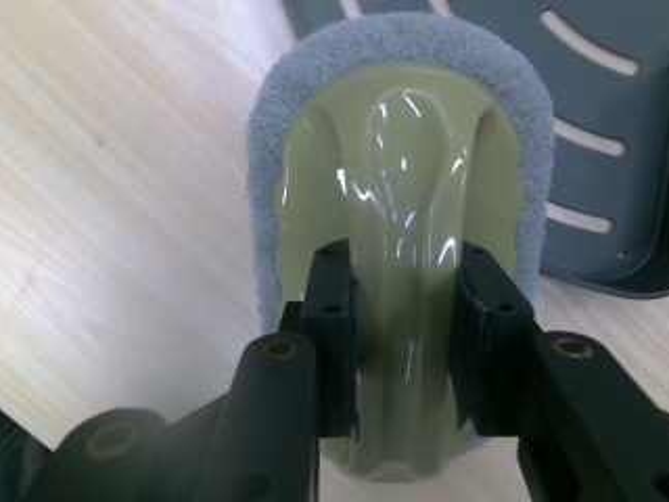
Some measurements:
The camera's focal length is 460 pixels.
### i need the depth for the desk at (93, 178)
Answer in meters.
0.240

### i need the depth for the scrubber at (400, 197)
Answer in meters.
0.087

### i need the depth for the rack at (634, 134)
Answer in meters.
0.224

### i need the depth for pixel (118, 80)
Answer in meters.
0.232

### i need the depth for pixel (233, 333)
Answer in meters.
0.248

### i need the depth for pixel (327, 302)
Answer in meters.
0.079

